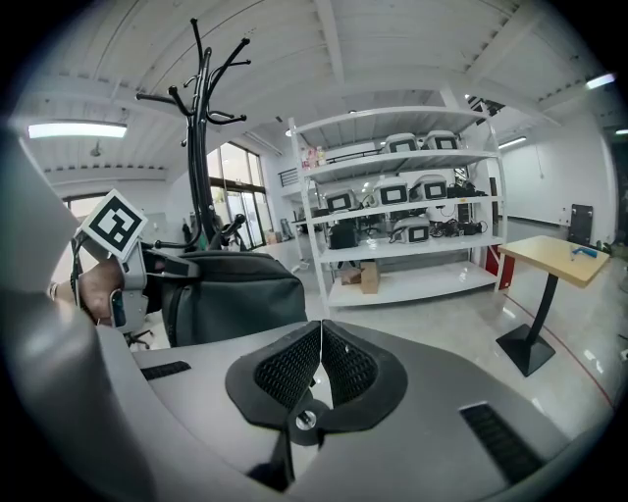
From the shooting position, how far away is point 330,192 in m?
1.398

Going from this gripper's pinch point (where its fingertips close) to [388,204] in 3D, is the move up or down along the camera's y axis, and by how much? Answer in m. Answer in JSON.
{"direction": "up", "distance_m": 0.450}

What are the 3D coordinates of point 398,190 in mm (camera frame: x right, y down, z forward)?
(668, -514, 1141)

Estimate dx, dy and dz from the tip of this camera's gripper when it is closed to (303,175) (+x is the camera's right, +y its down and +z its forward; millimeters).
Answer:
(-143, -690, 1077)

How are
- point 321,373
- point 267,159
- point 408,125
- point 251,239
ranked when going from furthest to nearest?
1. point 267,159
2. point 251,239
3. point 408,125
4. point 321,373

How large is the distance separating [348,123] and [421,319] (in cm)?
188.8

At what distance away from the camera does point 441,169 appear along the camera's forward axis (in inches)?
53.11

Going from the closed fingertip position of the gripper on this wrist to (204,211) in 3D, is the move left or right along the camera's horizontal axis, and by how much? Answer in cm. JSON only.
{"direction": "left", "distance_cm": 26.7}

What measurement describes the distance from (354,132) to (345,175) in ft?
1.542

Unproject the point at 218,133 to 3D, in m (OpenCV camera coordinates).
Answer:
(-1.578, -1.790, 1.646)

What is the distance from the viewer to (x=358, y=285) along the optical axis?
5.366 feet

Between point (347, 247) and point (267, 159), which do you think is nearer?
point (347, 247)

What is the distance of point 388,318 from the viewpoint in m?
1.268

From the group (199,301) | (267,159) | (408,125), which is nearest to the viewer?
(199,301)

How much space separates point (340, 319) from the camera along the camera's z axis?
4.645 feet

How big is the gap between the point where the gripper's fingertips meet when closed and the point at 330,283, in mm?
2021

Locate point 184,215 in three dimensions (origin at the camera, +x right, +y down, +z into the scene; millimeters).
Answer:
(-3088, -796, 2610)

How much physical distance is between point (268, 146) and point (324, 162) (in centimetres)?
651.8

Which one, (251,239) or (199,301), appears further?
(251,239)

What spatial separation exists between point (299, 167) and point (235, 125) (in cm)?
168.0

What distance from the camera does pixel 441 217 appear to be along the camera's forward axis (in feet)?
5.659

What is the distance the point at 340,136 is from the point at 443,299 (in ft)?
6.682

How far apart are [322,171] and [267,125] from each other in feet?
18.935

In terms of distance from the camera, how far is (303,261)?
2.768 meters

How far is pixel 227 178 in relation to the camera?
4.304m

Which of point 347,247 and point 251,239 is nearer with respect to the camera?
point 347,247

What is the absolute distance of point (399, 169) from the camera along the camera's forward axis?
4.629 ft
